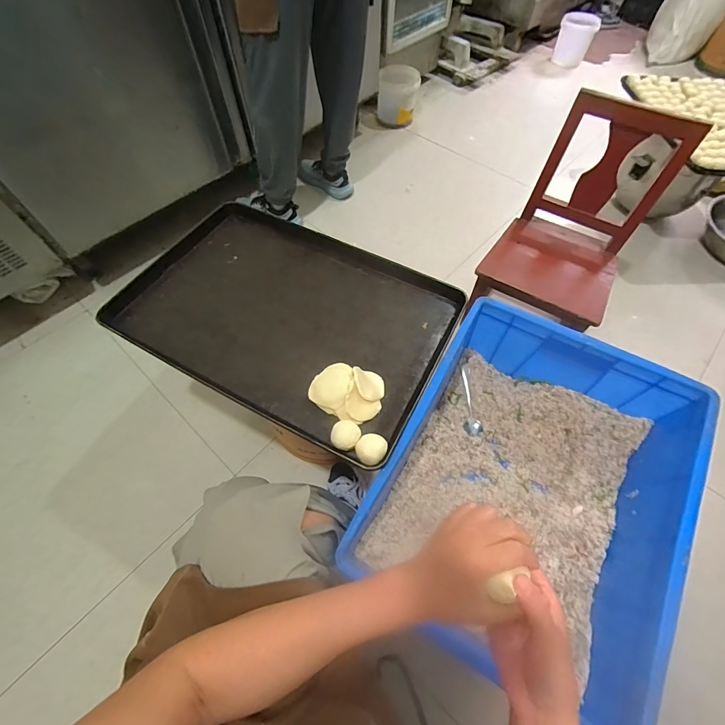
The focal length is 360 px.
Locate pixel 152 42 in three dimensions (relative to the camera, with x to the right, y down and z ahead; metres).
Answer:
(-0.575, -0.879, 0.986)

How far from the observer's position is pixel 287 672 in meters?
0.315

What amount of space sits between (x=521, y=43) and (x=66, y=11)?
198.6cm

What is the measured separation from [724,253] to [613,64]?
1.437 metres

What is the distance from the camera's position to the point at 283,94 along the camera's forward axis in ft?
3.068

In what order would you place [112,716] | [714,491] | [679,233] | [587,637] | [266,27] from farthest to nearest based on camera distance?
[679,233]
[714,491]
[266,27]
[587,637]
[112,716]

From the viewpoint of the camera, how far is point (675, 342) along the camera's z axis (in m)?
1.139

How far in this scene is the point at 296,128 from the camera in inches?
41.45

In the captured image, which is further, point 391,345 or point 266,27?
point 266,27

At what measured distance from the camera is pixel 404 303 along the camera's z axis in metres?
0.703

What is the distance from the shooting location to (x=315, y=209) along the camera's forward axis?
134.0cm

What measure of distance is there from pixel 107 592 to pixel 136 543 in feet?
0.341

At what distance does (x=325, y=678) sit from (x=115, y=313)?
0.686 meters

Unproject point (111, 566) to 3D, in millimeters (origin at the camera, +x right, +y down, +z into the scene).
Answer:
(-593, 481, 848)

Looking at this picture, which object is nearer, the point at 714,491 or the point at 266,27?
the point at 266,27

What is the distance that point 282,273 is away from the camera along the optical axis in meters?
0.741

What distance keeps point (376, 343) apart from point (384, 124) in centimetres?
124.4

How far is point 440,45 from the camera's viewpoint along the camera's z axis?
1702 millimetres

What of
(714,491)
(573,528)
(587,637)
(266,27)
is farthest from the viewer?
(714,491)

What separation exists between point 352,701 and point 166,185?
53.66 inches

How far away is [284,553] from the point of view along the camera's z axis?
39.9 cm

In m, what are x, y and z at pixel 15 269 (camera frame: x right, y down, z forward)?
(-0.951, -0.255, 0.985)

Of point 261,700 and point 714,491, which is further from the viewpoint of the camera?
point 714,491
